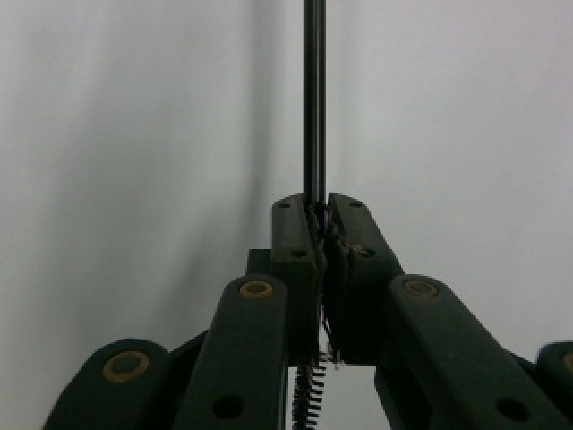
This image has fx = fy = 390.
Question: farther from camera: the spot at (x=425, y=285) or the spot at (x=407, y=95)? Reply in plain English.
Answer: I'd go with the spot at (x=407, y=95).

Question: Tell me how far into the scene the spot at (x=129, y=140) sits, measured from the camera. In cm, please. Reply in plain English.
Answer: Looks like 13.4 cm.

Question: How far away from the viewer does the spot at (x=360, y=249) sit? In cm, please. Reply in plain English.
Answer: Its depth is about 8.2 cm.

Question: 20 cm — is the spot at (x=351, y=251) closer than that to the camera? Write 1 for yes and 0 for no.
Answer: 1

